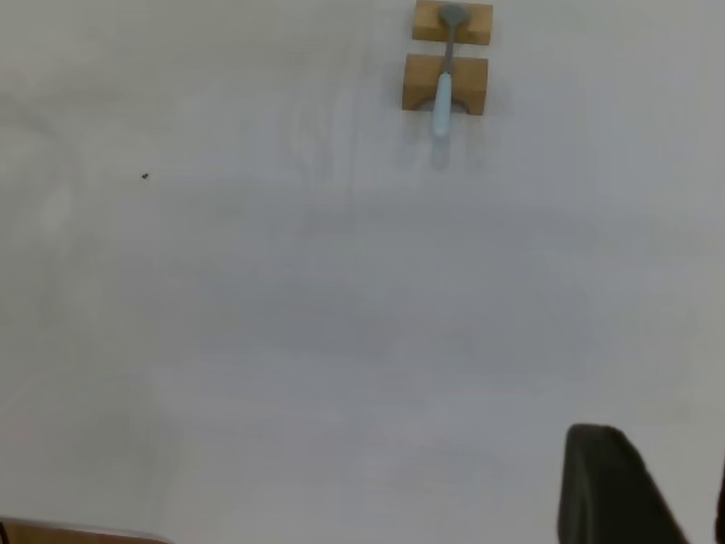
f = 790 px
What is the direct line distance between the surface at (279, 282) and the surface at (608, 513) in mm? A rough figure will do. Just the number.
429
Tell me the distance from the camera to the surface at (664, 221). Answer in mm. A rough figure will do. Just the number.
536
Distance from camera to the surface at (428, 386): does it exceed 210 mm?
Yes
